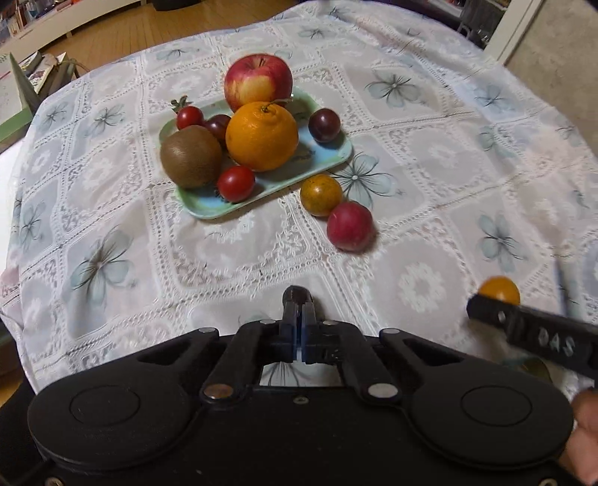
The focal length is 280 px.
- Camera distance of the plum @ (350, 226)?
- Roughly 0.223 m from the viewpoint.
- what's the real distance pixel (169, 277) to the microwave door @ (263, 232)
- This photo doesn't show any microwave door.
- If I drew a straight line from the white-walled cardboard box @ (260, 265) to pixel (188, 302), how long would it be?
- I can't see the white-walled cardboard box here.
